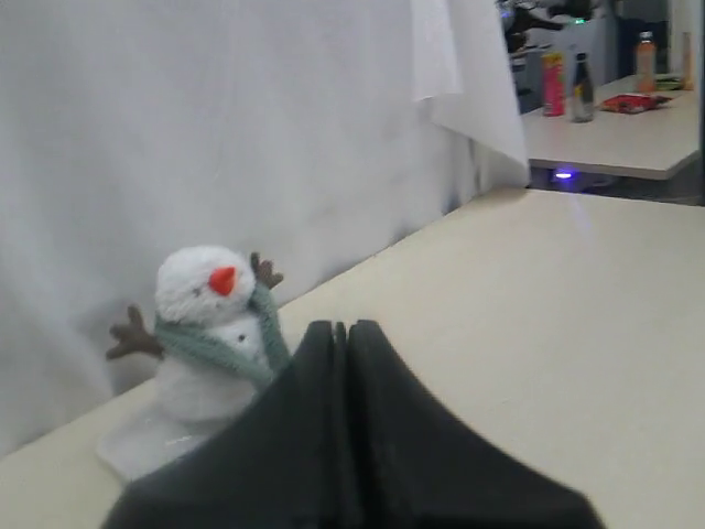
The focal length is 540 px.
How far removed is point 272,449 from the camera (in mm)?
66

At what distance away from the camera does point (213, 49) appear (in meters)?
0.704

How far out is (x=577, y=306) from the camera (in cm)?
71.8

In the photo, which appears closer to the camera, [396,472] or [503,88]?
[396,472]

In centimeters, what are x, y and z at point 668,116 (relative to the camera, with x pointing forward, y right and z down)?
(164.2, 95.2, -37.1)

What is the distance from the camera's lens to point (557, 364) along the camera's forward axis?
615mm

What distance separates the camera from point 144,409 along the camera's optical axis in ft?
2.112

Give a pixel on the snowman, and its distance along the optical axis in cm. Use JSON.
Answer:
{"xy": [198, 288], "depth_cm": 56.5}

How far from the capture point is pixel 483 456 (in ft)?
0.218

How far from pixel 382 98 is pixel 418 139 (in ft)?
0.429

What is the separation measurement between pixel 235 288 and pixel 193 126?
9.74 inches

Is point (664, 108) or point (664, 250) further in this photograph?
point (664, 108)

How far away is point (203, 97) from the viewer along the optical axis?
70.7 cm

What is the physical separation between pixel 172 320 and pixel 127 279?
0.486ft

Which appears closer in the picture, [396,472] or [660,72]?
[396,472]

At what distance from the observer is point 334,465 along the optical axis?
6.4 cm

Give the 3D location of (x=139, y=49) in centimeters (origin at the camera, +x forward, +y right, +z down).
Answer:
(63.7, -24.6, -22.2)

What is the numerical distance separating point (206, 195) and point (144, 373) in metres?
0.247
